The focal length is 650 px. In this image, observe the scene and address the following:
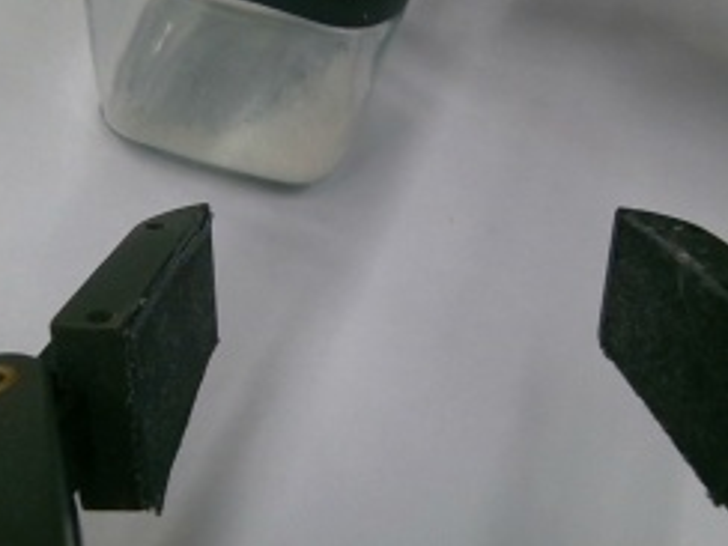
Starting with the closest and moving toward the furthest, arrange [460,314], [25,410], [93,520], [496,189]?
1. [25,410]
2. [93,520]
3. [460,314]
4. [496,189]

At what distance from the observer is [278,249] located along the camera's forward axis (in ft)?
0.59

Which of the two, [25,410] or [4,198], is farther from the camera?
[4,198]

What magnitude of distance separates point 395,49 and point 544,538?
6.24 inches

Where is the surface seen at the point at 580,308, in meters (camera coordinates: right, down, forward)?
(0.065, 0.011, 0.197)

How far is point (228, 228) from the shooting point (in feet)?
0.58

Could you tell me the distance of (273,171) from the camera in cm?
17.9

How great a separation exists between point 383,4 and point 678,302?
7.9 cm

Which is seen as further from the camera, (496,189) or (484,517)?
(496,189)

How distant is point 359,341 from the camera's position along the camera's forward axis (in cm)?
17.4

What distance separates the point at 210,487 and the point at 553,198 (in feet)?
0.45

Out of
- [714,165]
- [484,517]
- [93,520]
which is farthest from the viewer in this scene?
[714,165]

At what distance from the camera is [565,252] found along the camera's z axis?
20.4cm

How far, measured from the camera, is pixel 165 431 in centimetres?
8.3

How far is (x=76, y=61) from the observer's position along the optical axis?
7.35 inches

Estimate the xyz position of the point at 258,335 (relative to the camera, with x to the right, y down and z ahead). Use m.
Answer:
(-0.027, 0.016, 0.167)

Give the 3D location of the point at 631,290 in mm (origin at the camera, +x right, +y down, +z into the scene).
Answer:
(43, 3, 106)

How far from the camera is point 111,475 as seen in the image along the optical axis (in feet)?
0.25

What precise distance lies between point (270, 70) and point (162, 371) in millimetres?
88

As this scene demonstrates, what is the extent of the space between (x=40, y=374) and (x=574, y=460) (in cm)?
14.5

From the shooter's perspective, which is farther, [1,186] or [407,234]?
[407,234]

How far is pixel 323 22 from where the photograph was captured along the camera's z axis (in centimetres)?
13.0

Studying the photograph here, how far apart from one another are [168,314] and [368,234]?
11.0 cm
